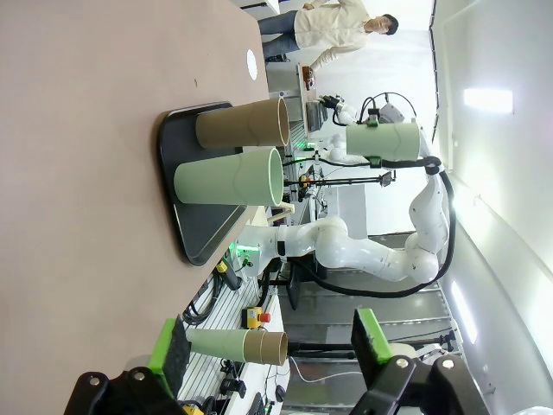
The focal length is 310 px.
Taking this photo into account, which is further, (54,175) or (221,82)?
(221,82)

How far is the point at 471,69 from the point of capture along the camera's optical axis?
7.960 feet

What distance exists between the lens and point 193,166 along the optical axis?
45.6cm

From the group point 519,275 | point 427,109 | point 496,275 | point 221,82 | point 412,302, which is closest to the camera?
point 221,82

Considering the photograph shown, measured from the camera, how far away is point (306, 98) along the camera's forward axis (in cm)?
217.5

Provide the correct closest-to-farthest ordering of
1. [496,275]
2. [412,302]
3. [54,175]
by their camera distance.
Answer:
[54,175] < [496,275] < [412,302]

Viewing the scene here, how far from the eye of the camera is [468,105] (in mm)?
2651

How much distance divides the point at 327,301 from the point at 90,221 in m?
3.857

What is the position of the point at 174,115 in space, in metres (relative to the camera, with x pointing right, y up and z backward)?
(-0.150, 0.152, -0.455)

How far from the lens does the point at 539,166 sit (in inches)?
63.26

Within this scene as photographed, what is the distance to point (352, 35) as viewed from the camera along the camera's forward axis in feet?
6.742

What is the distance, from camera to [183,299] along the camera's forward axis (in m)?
0.486

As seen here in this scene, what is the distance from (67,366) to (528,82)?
2640mm

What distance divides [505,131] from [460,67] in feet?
3.547

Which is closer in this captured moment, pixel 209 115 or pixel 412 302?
pixel 209 115

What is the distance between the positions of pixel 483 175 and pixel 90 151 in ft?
10.656

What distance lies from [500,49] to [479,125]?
887mm

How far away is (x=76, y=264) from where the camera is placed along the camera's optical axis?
10.90 inches

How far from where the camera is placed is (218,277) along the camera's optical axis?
3.110 feet

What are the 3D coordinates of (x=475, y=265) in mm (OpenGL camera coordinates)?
(2196, -563, -2861)

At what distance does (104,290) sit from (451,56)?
12.558 ft

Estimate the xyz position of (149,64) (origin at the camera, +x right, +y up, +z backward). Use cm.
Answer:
(-18.6, 22.5, -41.3)

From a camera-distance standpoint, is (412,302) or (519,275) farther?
(412,302)
